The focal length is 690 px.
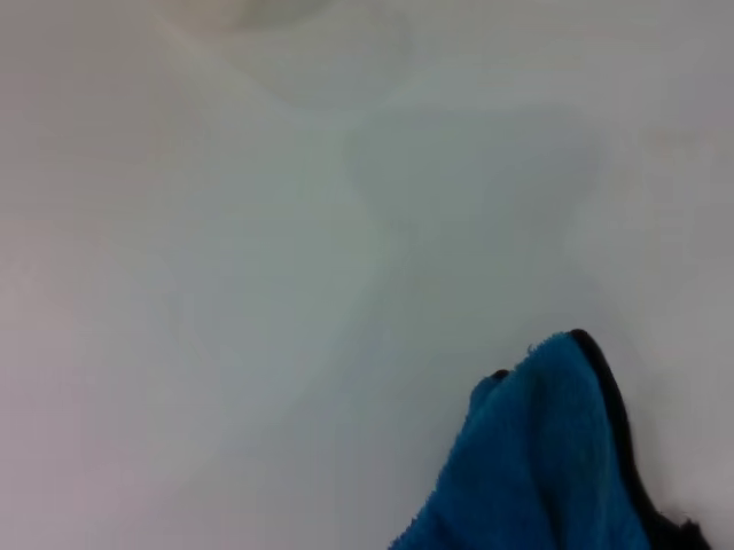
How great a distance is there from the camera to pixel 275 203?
27.5cm

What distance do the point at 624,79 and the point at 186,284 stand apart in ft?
0.61

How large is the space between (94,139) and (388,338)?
5.89 inches

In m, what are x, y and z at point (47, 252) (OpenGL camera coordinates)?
(-0.131, 0.010, -0.281)

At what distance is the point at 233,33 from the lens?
0.966ft

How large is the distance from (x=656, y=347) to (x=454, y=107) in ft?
0.39

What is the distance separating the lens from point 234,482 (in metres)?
0.25

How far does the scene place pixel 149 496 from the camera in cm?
25.2

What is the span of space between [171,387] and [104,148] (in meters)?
0.10

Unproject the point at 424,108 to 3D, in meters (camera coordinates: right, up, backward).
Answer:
(0.020, 0.067, -0.278)

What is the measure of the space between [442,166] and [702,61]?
105 millimetres

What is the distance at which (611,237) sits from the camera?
0.26 meters

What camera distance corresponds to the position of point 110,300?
273 millimetres

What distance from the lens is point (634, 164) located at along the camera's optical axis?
26.1 centimetres

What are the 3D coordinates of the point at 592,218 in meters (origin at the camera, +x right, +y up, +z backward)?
(0.080, 0.022, -0.258)

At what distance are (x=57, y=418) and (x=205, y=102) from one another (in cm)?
13.8

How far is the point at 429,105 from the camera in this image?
0.28 meters

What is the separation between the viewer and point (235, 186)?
0.28 meters
